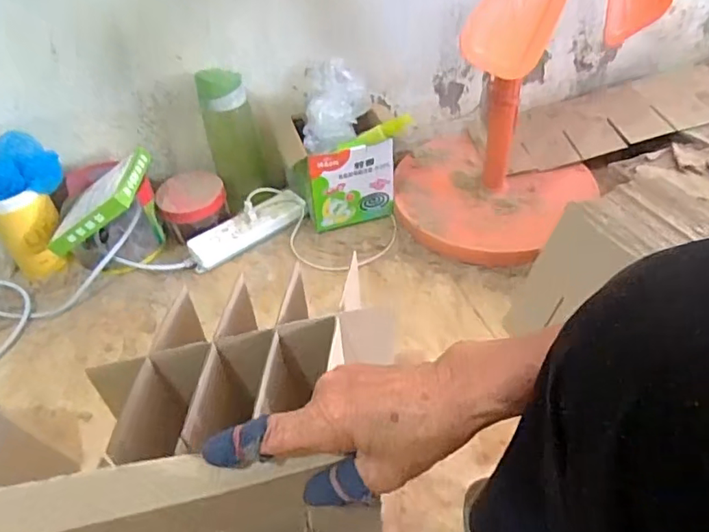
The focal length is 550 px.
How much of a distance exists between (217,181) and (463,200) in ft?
1.258

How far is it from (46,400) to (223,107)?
465 mm

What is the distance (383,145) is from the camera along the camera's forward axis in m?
0.807

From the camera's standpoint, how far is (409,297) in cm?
75.9

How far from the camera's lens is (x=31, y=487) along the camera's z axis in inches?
11.64

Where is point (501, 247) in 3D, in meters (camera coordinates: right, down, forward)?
(0.209, -0.027, 0.786)

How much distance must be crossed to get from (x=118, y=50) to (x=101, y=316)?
0.386 meters

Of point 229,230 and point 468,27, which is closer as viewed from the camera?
point 468,27

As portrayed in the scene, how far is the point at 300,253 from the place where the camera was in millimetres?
835

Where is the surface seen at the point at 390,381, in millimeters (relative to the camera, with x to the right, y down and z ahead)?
(20, 64, 305)

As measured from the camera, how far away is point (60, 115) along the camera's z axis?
2.693 feet

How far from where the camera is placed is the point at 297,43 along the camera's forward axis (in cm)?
89.7

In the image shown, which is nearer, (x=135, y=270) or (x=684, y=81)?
(x=135, y=270)

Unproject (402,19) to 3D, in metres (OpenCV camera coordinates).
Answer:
(0.077, -0.394, 0.883)

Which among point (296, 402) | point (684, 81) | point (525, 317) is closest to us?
point (296, 402)

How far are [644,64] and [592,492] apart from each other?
38.60 inches

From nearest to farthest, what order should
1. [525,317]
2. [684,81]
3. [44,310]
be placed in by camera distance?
[525,317] < [44,310] < [684,81]

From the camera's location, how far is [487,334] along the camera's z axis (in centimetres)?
71.4

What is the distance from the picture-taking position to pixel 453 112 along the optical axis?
102.2cm

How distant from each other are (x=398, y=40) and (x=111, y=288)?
0.619m

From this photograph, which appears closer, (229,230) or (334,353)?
(334,353)

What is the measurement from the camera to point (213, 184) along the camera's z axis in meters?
0.851

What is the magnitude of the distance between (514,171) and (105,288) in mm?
673
